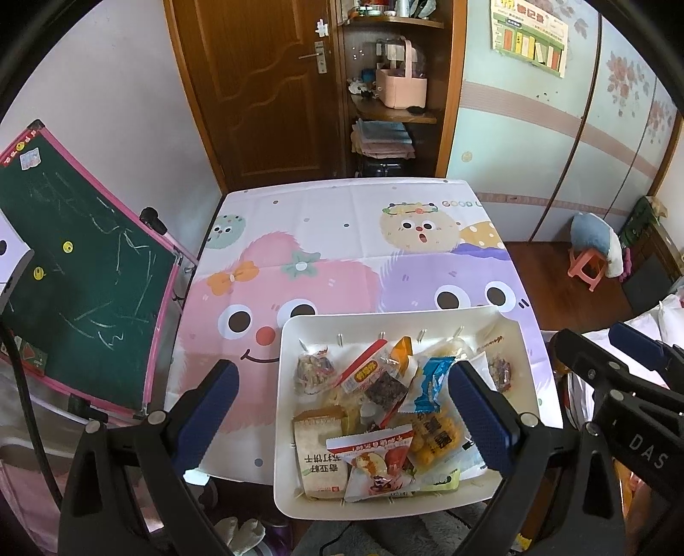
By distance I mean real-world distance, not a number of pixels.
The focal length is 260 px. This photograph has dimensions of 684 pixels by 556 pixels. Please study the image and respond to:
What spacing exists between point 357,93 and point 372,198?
34.53 inches

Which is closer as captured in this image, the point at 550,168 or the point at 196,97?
the point at 550,168

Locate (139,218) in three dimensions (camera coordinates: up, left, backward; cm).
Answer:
(20.4, 57.2, -56.9)

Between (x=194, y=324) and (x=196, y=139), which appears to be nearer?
(x=194, y=324)

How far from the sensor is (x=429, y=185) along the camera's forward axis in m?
0.61

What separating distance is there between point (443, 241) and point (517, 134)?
0.84 metres

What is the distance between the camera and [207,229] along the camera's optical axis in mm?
1478

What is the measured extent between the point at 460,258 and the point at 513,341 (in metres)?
0.21

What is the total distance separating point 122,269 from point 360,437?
66.2 centimetres

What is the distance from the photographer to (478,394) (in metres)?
0.08

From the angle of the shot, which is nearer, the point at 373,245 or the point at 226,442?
the point at 226,442

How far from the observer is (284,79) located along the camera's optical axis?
104.0 centimetres

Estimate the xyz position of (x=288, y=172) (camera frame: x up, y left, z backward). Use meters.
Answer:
(0.765, 0.338, -1.566)

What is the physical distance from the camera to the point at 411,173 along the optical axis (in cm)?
121.4

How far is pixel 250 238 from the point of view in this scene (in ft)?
1.76

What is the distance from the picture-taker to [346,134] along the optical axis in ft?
4.49

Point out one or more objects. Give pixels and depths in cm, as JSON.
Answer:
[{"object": "white tray", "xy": [285, 385], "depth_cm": 29.7}]

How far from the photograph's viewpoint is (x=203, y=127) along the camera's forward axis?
122.0 cm
